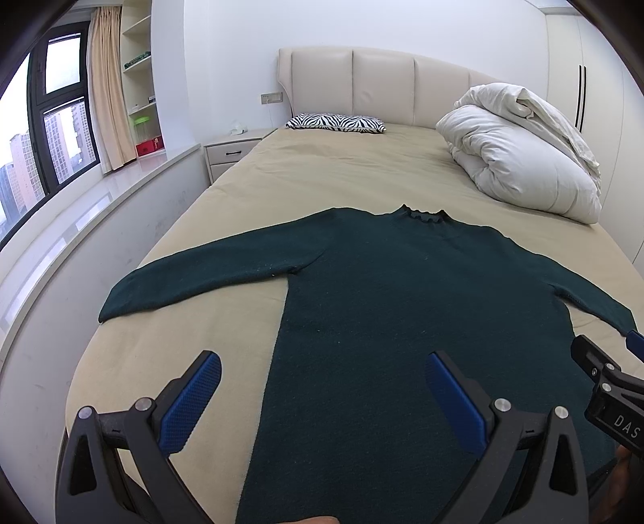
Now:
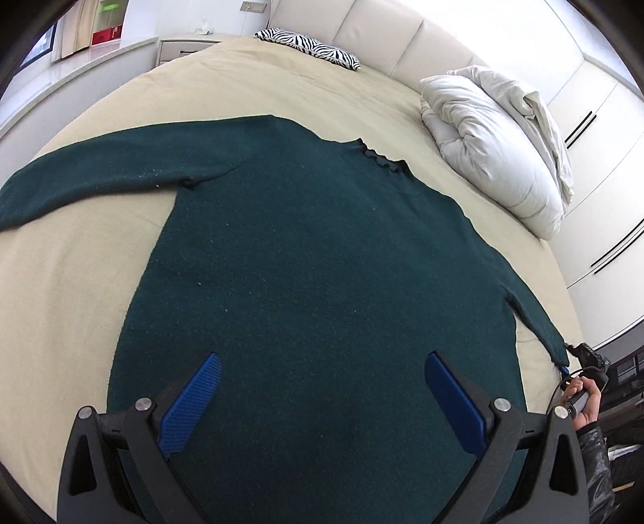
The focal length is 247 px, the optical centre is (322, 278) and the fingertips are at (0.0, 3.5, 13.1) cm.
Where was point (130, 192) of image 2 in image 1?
[252, 281]
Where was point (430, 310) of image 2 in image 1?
[482, 320]
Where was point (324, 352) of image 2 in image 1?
[404, 360]
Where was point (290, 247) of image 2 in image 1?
[371, 299]
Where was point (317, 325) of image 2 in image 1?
[398, 344]
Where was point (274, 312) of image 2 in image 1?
[369, 340]
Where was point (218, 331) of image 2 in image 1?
[333, 356]
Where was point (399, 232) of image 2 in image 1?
[448, 270]
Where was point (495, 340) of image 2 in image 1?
[548, 331]
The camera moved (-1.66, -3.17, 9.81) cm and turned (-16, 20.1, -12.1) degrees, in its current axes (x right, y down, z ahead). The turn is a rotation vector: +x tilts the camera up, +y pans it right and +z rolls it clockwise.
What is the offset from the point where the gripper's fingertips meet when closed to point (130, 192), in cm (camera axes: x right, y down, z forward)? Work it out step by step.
Match in image 1: (252, 281)
Lens distortion: too large to triangulate
Depth by eye ≈ 16.5 cm
Right of the camera ≈ -17.6 cm
Down from the camera ≈ -7.9 cm
Offset = (right, down, depth) - fingertips = (-17.6, -7.9, 16.5) - (0.0, 3.5, 13.1) = (-17.6, -11.4, 3.4) cm
Would the fingertips close on that exact spot? no
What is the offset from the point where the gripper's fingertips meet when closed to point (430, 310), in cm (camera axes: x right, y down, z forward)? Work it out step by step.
Match in image 1: (482, 320)
Lens distortion: too large to triangulate
Depth by eye ≈ 23.7 cm
Right of the camera ≈ 11.2 cm
Down from the camera ≈ 3.3 cm
Offset = (right, down, depth) - fingertips = (11.2, 3.3, 23.7) - (0.0, 3.5, 13.1) = (11.2, -0.2, 10.6) cm
Would the fingertips close on that exact spot? no
